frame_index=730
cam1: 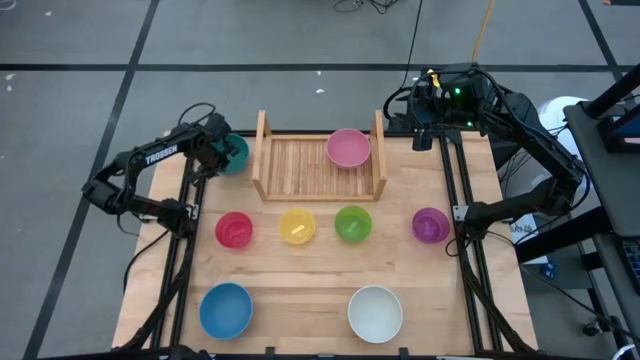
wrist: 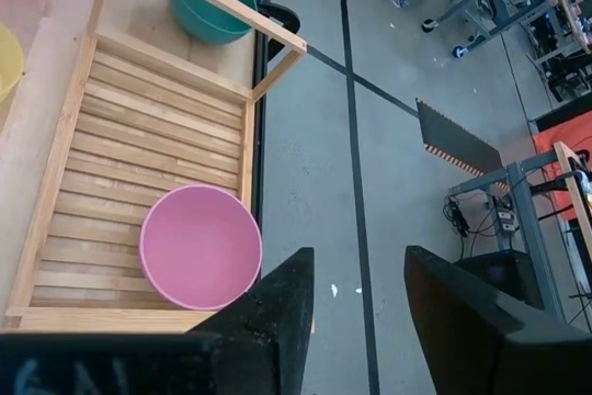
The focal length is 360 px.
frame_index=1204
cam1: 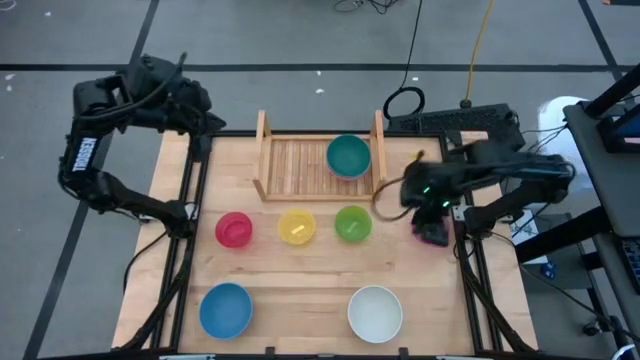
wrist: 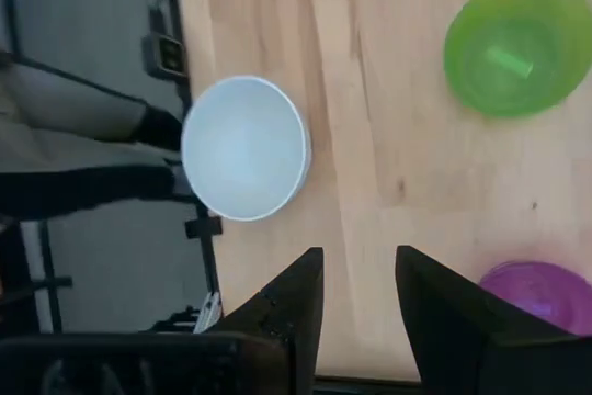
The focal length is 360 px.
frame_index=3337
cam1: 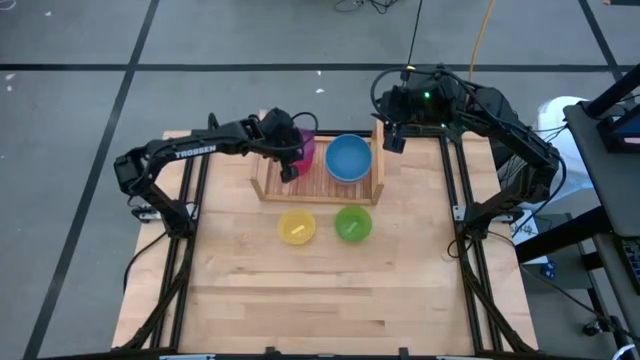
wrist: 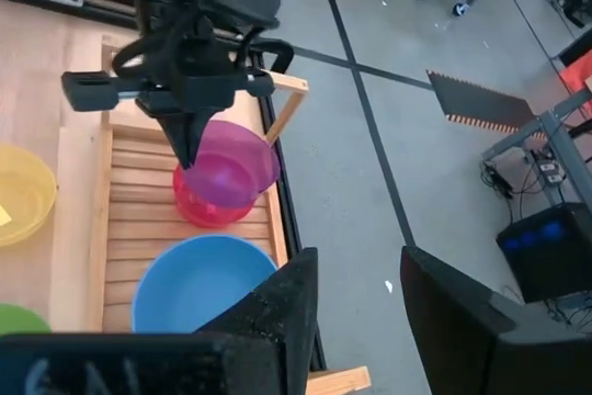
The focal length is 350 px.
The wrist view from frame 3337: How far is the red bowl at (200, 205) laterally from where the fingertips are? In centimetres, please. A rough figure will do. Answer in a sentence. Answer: I need to move sideways to line up with the red bowl at (200, 205), and the move is 18 cm to the left.
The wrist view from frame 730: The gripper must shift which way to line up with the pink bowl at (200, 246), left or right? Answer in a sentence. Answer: Compared with the jaws, the pink bowl at (200, 246) is off to the left.
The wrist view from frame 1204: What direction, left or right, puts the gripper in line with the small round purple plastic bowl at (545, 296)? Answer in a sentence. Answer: Measured against the claw, the small round purple plastic bowl at (545, 296) lies right.
